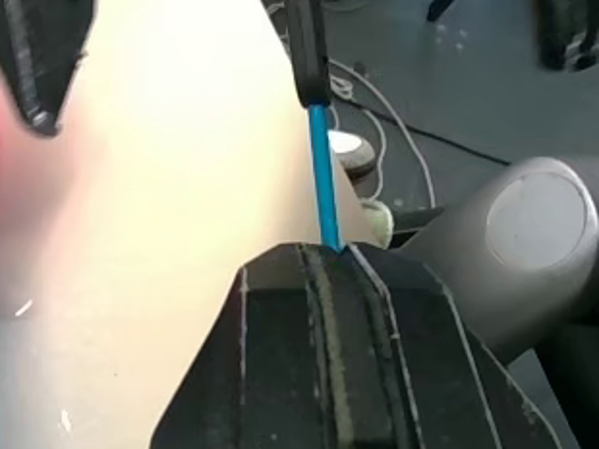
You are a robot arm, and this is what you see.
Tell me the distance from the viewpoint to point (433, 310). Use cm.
Point (433, 310) sits about 7.0 cm away.
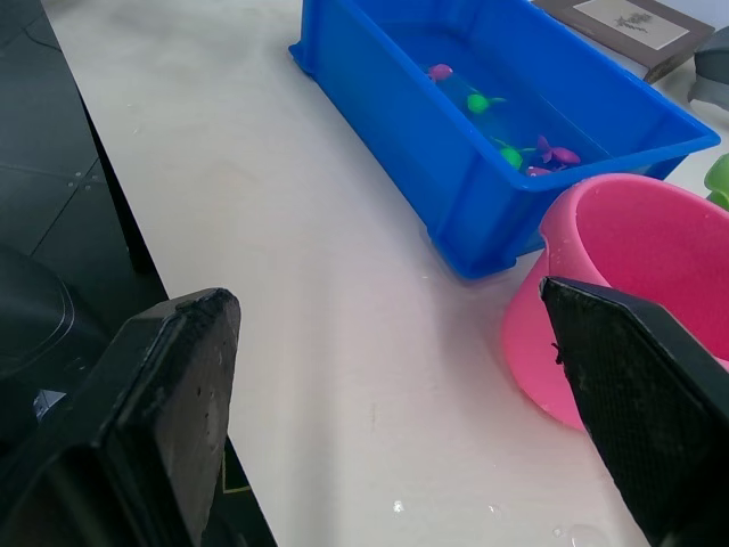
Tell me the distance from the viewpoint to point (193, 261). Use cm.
Point (193, 261) sits about 26.4 cm away.
